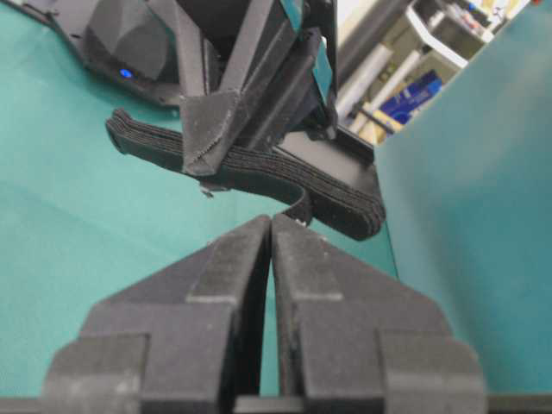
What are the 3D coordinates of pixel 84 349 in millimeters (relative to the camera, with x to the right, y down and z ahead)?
(-26, 19, 78)

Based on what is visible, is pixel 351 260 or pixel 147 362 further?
pixel 351 260

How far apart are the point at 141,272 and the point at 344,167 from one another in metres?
0.456

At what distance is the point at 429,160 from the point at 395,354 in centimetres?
70.2

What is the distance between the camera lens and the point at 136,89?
607 millimetres

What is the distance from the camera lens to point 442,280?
0.608 metres

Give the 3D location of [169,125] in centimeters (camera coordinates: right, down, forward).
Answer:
(-11.8, -10.1, 62.8)

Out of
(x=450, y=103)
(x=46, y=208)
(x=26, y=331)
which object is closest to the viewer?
(x=26, y=331)

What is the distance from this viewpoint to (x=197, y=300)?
88 millimetres

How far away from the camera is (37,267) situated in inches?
15.34

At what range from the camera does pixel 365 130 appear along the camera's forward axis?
2.652 m

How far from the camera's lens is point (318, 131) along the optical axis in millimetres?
294

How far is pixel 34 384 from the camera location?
331 millimetres

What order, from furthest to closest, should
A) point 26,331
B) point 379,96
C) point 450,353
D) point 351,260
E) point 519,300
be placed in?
point 379,96
point 519,300
point 26,331
point 351,260
point 450,353

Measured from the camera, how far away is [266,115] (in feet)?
0.730

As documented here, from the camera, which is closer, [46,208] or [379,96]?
[46,208]

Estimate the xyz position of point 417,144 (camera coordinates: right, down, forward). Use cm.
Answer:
(20.2, -10.1, 79.4)

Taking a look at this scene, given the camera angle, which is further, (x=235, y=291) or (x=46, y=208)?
(x=46, y=208)

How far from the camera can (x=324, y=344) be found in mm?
79

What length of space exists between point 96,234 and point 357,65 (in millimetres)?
2433

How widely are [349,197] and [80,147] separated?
40.1 cm

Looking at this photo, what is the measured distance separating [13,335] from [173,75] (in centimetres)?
38.9
